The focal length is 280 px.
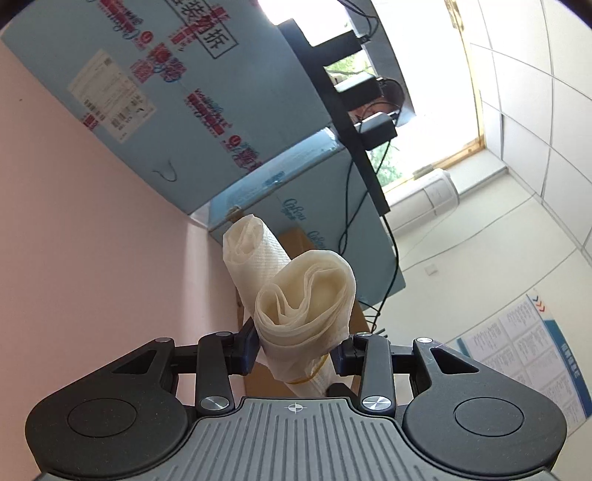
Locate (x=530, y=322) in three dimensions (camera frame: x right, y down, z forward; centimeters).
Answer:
(167.2, 47.6, 142.8)

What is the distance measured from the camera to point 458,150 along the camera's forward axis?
96.70 inches

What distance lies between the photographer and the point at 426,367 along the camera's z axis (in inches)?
2.90

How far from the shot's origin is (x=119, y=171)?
313mm

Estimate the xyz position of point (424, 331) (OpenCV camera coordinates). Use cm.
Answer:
(89.4, 53.0, 176.9)

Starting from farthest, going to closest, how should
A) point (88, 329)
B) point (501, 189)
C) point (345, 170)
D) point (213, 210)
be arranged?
point (501, 189), point (213, 210), point (345, 170), point (88, 329)

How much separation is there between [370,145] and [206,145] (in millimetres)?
264

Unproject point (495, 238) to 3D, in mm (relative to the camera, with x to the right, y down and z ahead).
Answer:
(1643, -148, 1877)

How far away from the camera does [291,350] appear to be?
4.37 inches

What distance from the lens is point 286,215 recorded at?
479 mm

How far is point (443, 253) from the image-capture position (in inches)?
78.98

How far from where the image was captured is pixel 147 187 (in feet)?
1.190

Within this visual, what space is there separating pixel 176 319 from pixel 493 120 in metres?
3.048

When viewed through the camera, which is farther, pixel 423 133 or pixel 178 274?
pixel 423 133

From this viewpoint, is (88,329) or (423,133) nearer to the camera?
(88,329)

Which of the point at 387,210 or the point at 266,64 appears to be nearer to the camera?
the point at 266,64

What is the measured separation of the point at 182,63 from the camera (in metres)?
0.260

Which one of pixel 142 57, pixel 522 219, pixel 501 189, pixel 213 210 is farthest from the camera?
pixel 501 189

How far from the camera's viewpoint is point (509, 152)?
2.004 metres

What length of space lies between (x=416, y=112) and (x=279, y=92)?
11.132ft

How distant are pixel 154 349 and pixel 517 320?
2188mm

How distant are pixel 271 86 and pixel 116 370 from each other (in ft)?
1.176

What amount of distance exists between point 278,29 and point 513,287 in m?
2.197
